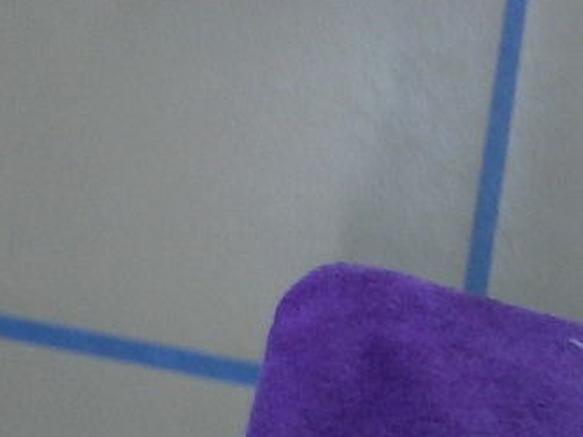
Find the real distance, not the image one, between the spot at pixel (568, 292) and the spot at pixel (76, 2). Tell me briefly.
25.7 centimeters

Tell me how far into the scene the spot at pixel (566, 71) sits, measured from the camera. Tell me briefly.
Approximately 35.8 centimeters.

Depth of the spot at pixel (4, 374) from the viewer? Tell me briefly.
About 32.6 centimeters.

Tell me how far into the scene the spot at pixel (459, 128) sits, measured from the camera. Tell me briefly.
35.1 centimeters.

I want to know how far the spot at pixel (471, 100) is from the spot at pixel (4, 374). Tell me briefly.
~22.6 centimeters

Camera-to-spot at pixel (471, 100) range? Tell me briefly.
Around 35.6 centimeters.

